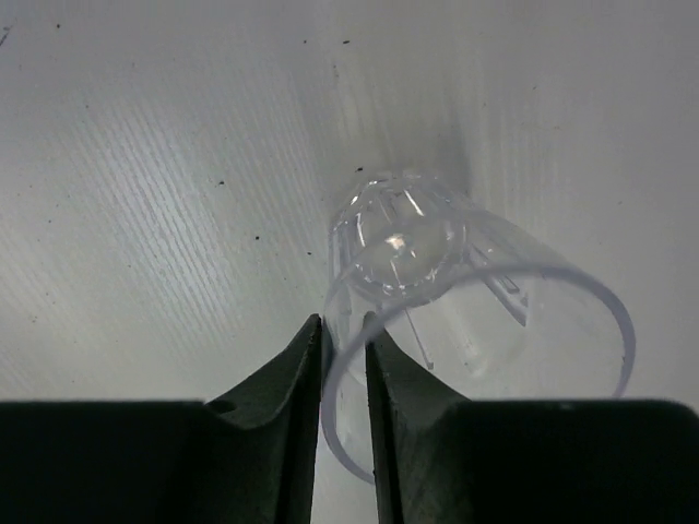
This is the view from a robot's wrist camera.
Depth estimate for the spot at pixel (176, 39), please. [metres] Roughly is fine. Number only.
0.14

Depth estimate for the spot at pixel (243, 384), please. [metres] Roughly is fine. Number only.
0.09

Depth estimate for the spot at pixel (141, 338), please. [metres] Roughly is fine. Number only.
0.20

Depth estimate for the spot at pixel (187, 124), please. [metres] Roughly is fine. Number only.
0.15

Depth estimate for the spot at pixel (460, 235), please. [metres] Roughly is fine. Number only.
0.19

